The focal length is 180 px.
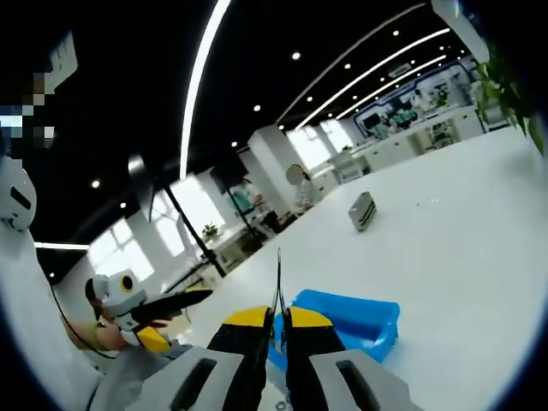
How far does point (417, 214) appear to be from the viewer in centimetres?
33.3

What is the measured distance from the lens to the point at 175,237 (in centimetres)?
370.3

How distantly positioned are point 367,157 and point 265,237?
73.36 inches

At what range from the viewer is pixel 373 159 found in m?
2.21

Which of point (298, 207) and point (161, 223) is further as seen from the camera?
point (161, 223)

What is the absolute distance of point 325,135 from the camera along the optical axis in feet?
17.12

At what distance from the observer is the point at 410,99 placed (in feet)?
9.37

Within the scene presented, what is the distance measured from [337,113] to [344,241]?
5.92 m

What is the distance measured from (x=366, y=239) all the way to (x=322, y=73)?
3556 mm

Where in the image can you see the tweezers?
[279, 282]

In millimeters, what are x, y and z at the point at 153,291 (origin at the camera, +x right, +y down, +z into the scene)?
(-2821, 1671, 3235)

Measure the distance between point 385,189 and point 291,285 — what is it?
50.5 cm

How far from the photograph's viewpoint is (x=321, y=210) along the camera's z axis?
877 mm

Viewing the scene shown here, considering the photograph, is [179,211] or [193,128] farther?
[193,128]

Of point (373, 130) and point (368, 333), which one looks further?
point (373, 130)

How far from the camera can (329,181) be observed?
312.2 centimetres

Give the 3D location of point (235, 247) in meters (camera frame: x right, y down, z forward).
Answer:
(-0.693, 0.487, 2.972)

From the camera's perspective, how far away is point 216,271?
0.68 m
